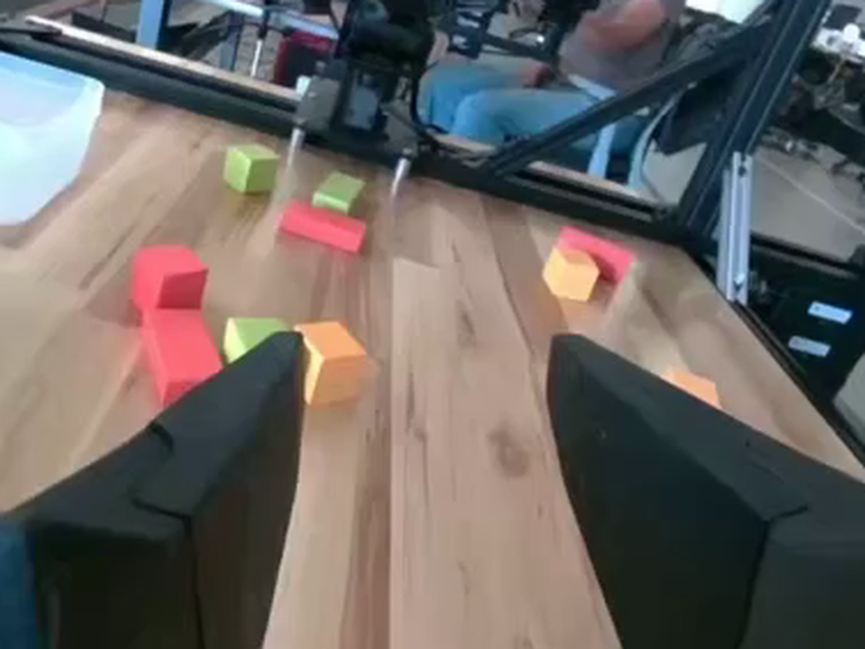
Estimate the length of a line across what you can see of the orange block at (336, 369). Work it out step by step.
Physical size ≈ 4.0 cm
Opposite edges: (330, 322), (341, 399)
Apparent size = sqrt((341 - 330)^2 + (399 - 322)^2) = 78 px
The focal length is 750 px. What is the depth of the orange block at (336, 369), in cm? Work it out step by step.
Distance from the camera = focal length * physical size / apparent size = 750 * 4.0 / 78 = 38.5 cm
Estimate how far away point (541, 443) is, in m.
0.397
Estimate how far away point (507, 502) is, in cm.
34.5
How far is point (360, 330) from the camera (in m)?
0.450
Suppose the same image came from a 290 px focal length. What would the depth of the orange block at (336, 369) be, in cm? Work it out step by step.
Distance from the camera = focal length * physical size / apparent size = 290 * 4.0 / 78 = 14.9 cm
